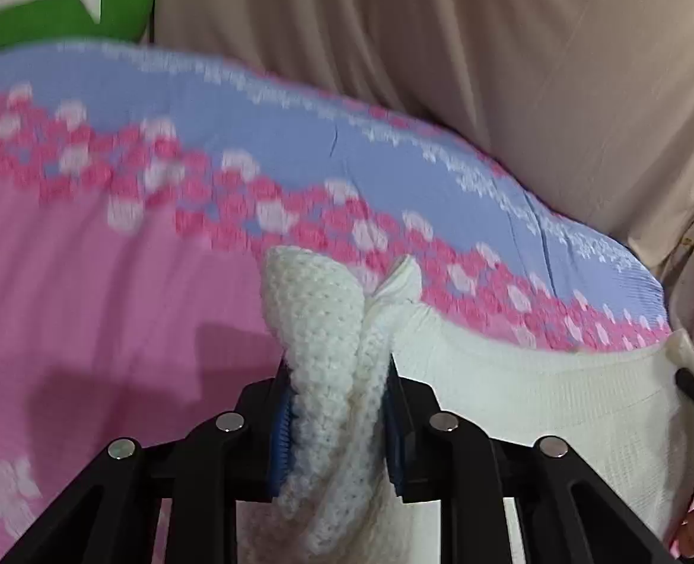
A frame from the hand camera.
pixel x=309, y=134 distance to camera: 37.4 cm
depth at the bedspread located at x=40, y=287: 16.0 cm
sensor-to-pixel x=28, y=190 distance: 18.8 cm
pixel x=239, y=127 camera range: 33.2 cm
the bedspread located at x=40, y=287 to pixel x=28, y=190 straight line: 9.5 cm
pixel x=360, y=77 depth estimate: 50.2 cm
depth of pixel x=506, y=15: 35.1 cm
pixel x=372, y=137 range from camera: 41.7 cm
